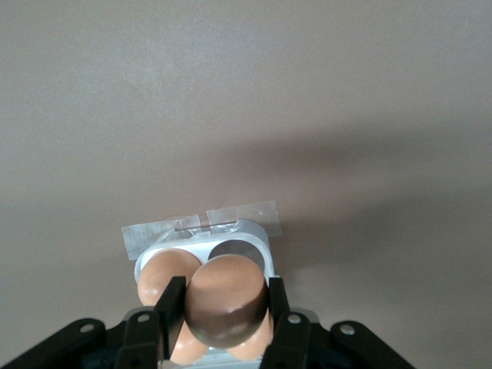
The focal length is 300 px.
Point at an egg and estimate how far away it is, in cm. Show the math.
Position in the image: (226, 300)
Edge pixels: (226, 254), (226, 347)
Span in pixels = 347 − 254 = 93 px
Actual span ≈ 4.5 cm
Depth = focal length × actual span ÷ span in pixels = 300 × 4.5 ÷ 93 = 14.5 cm
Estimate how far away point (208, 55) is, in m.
0.21
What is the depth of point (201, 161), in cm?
23.3
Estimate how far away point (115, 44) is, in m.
0.21
